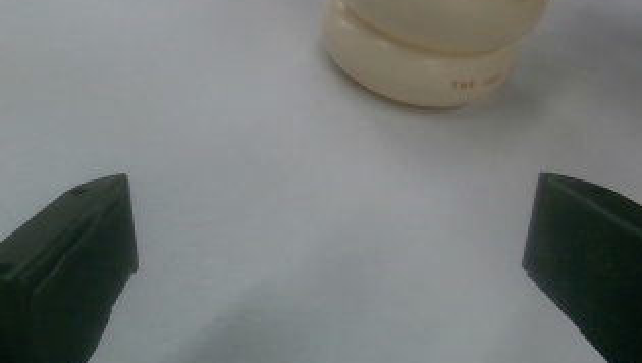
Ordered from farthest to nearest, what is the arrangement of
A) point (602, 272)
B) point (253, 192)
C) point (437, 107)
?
point (437, 107), point (253, 192), point (602, 272)

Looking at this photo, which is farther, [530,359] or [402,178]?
[402,178]

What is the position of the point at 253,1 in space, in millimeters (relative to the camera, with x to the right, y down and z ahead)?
(-43, -114, 272)

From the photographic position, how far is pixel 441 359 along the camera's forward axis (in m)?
0.146

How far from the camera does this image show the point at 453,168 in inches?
8.06

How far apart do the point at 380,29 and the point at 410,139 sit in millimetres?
53

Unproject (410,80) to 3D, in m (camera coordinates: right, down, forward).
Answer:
(0.041, -0.047, 0.209)

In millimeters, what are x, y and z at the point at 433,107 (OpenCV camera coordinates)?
(57, -38, 231)

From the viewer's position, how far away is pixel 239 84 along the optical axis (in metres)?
0.217

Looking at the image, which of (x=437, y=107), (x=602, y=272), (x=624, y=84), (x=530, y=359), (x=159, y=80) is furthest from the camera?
(x=624, y=84)

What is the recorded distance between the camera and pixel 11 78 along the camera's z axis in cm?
19.1

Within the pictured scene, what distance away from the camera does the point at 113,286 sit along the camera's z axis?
0.077 meters

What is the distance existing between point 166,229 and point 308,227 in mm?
53

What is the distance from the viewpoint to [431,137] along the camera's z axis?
8.50 inches

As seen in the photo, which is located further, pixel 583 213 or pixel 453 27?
pixel 453 27

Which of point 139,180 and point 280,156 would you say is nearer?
point 139,180

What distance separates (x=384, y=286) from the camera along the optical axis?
159mm

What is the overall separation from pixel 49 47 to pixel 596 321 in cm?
24.2

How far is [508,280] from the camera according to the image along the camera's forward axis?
171mm

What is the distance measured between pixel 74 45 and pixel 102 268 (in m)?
0.186

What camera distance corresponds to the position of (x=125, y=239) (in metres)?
0.082

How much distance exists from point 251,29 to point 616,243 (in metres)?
0.218

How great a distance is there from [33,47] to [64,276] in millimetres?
197
